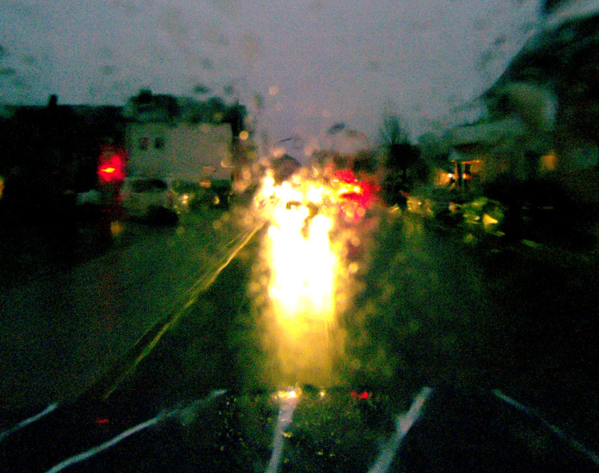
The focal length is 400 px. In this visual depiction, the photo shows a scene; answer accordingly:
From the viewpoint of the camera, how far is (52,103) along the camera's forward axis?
98.1 feet

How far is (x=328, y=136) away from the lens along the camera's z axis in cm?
3164

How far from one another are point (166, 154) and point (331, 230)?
785 inches

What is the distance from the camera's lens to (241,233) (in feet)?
43.8

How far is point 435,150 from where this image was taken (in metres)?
65.4

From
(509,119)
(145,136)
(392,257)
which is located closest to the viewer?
(392,257)

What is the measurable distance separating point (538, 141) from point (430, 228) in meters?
8.62

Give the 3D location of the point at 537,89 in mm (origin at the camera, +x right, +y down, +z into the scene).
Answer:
(11412, -7049, 18641)

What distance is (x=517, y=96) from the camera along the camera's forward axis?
65.5ft

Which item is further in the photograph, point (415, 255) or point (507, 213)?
point (507, 213)

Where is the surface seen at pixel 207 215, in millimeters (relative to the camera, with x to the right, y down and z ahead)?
(-4714, -1088, 20256)

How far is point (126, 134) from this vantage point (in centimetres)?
2906

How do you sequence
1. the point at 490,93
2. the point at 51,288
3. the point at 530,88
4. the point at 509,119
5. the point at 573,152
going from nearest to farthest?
the point at 51,288, the point at 573,152, the point at 530,88, the point at 509,119, the point at 490,93

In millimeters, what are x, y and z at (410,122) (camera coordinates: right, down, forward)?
(7631, -7877, 27007)

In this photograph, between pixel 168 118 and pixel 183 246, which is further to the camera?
pixel 168 118

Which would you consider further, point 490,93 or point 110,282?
point 490,93

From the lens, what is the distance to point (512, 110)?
22183mm

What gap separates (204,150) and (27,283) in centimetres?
2477

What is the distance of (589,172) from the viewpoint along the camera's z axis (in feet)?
55.1

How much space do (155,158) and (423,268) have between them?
26.2m

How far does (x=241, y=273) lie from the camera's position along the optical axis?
779cm

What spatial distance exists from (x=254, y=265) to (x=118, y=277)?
8.48 ft

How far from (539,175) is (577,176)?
163 cm
